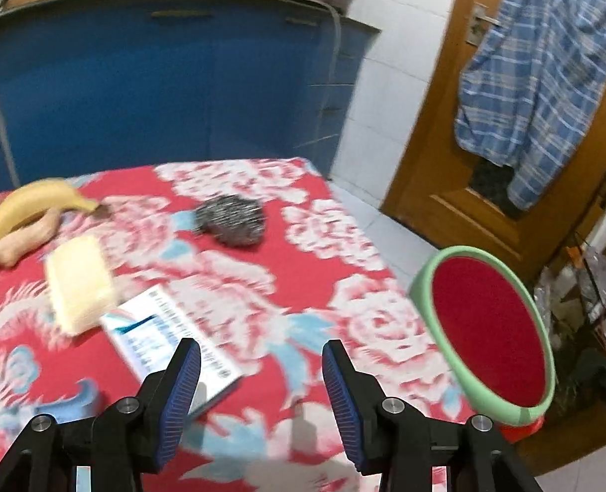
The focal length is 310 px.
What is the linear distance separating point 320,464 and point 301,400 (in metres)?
0.046

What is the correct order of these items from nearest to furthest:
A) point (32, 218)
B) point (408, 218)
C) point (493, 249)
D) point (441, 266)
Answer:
point (32, 218) < point (441, 266) < point (493, 249) < point (408, 218)

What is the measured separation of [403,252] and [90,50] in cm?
122.7

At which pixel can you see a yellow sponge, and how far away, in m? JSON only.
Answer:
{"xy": [79, 290], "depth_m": 0.174}

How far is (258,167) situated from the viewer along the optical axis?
1.254 ft

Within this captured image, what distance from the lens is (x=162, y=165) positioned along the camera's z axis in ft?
1.120

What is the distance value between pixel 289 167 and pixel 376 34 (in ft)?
3.387

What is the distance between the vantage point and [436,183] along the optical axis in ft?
3.860

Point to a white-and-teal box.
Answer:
(171,336)

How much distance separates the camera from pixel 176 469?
127mm

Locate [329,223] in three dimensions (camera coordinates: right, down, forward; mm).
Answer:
(29, -24, 328)

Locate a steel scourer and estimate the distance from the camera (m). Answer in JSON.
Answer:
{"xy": [228, 219], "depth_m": 0.247}

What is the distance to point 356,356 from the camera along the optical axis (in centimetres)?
21.4

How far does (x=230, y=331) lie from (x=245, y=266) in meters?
0.064

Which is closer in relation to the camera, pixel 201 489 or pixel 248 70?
pixel 201 489

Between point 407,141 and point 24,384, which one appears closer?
point 24,384

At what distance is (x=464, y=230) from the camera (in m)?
1.191

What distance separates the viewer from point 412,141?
3.772ft

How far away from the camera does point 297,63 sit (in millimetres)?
798

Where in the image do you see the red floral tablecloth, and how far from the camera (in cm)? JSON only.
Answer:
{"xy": [221, 447], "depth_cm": 14.4}

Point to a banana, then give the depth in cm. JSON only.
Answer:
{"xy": [22, 214], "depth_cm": 20.9}

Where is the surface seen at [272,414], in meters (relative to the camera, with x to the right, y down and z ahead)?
(-0.016, 0.104, 0.169)
